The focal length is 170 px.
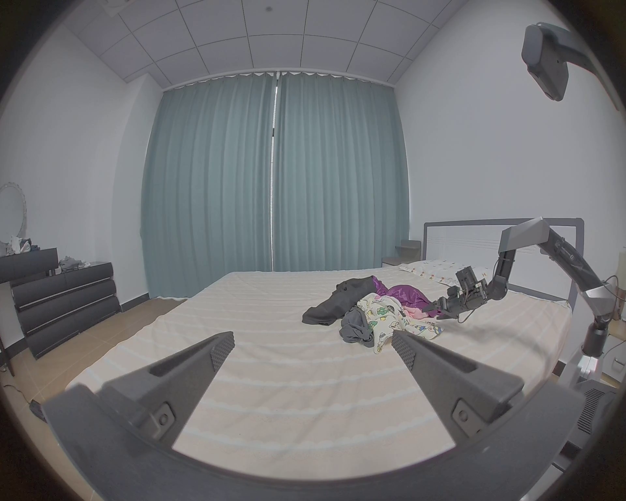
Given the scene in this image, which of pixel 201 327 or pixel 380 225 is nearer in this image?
pixel 201 327

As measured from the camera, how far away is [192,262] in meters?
1.696

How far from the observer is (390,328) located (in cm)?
45.9

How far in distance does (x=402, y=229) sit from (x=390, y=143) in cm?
109.7

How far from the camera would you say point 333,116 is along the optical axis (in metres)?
1.671

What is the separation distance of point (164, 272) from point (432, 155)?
331.7 cm

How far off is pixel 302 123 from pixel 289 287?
5.786 ft

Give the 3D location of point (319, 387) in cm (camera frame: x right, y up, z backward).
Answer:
(1.6, -30.3, -30.8)

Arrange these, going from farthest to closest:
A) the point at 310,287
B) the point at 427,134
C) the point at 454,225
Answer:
1. the point at 427,134
2. the point at 454,225
3. the point at 310,287

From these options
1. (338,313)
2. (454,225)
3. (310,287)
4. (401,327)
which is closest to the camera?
(401,327)

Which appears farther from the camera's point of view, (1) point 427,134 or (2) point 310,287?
(1) point 427,134

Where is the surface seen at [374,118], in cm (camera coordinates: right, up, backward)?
(78.5, 166.3, -172.5)

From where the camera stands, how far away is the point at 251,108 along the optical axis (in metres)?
1.543

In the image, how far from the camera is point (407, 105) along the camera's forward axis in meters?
1.557

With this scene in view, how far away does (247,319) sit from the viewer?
62.8cm

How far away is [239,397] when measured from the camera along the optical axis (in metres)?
0.264

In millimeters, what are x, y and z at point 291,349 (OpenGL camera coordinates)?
(-60, -292, -451)

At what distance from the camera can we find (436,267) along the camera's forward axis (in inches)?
42.09

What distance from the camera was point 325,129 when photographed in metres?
1.678

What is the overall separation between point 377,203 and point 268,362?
6.210 ft

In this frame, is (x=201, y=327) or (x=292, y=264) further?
(x=292, y=264)

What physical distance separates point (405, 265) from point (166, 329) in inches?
66.35

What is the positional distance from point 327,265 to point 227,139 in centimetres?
181.4
